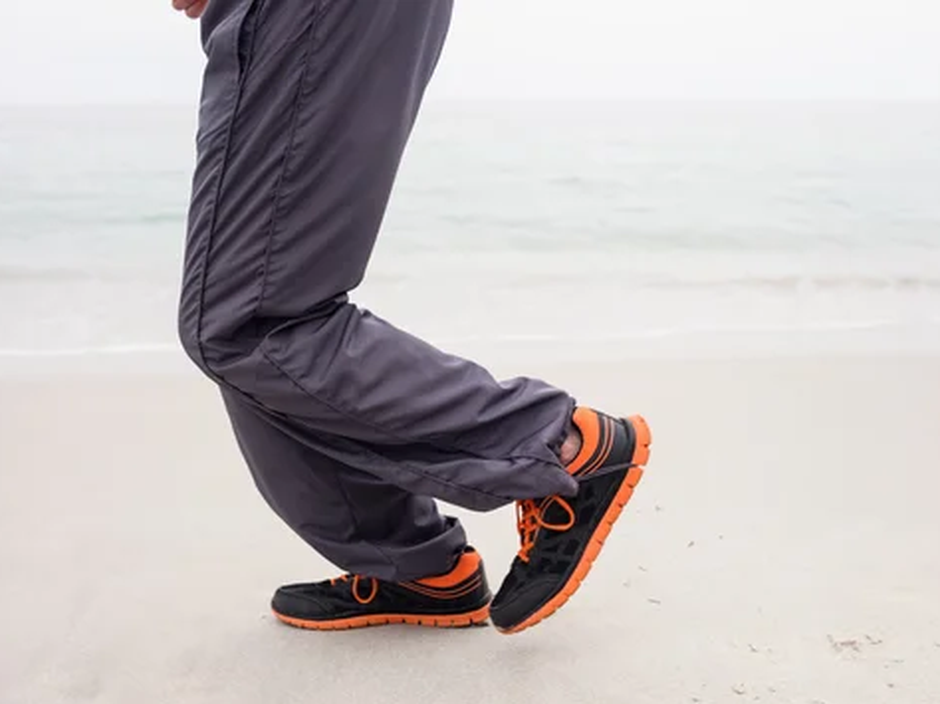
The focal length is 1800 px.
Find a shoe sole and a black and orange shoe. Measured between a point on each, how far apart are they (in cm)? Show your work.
Shoe sole: pixel (595, 534), depth ≈ 202.6 cm
Black and orange shoe: pixel (572, 520), depth ≈ 202.3 cm
Difference across the image ≈ 3.1 cm
Depth difference = 202.6 - 202.3 = 0.3 cm
Total distance = √(difference across the image² + depth difference²) = √(3.1² + 0.3²) = 3.1 cm
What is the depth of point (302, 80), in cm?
182.4
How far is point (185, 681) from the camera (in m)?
2.077
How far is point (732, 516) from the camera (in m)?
2.526
